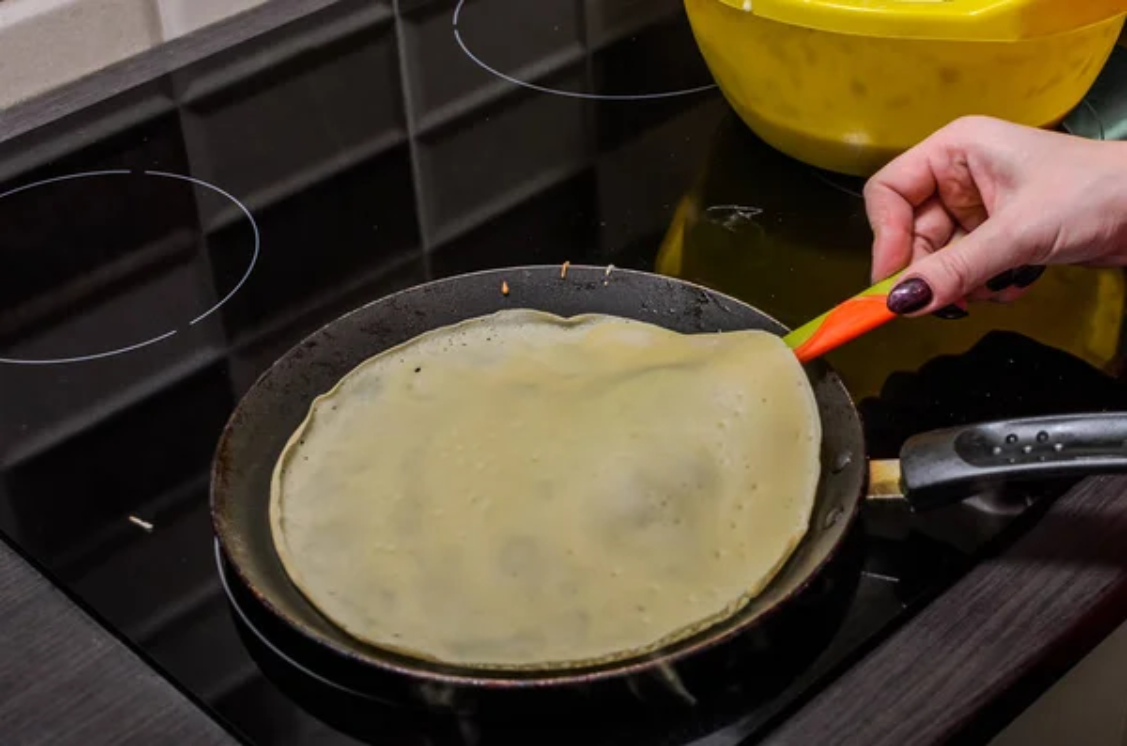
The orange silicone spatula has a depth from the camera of 84.0 cm.
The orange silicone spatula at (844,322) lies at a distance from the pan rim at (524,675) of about 21.6 cm.
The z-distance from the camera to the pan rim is 72.0 cm.
